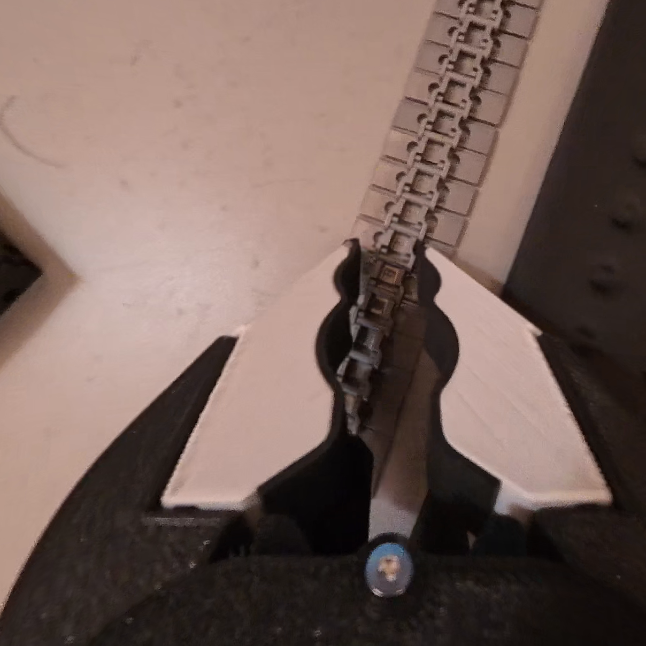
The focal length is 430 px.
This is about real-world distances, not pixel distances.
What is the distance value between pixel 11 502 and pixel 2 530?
11mm

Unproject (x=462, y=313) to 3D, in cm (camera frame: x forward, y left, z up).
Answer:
(9.7, -3.4, 0.3)

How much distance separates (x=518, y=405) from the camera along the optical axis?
0.244ft

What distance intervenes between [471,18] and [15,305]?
209mm

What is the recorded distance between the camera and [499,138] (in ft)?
0.489

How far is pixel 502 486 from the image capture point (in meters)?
0.063

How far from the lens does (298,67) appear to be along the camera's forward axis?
16.7 centimetres

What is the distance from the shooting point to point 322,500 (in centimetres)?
7.6

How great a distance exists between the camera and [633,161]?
0.395ft

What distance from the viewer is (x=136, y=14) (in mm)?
182

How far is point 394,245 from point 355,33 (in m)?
0.087

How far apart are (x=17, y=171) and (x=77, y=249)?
4.2cm

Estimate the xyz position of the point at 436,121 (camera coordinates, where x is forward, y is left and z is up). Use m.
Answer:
(0.155, -0.045, 0.078)

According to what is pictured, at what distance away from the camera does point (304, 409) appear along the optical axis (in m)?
0.080

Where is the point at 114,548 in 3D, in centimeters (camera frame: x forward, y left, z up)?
(6.5, 2.6, -2.9)

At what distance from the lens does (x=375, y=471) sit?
159mm
